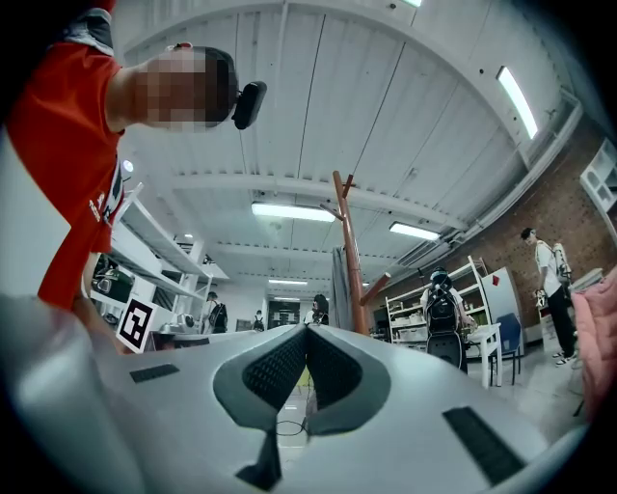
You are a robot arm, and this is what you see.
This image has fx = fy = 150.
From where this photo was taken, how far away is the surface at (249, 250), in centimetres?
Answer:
314.9
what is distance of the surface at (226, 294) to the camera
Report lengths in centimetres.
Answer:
387.6
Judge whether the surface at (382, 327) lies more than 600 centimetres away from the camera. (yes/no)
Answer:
No
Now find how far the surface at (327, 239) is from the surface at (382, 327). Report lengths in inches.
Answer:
141.6
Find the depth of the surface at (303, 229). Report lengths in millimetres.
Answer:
2663
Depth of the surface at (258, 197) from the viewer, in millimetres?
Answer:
2002
